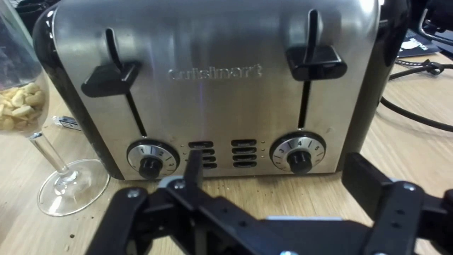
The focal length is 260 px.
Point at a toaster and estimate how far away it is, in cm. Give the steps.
Pixel: (244, 80)
Edges: (57, 89), (382, 89)
Apparent span = 382 − 57 = 325 px
True span ≈ 25.7 cm
Distance from the camera = focal length × true span ÷ apparent span = 260 × 25.7 ÷ 325 = 20.6 cm
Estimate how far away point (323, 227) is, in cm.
9.2
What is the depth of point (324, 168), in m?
0.26
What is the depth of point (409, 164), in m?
0.28
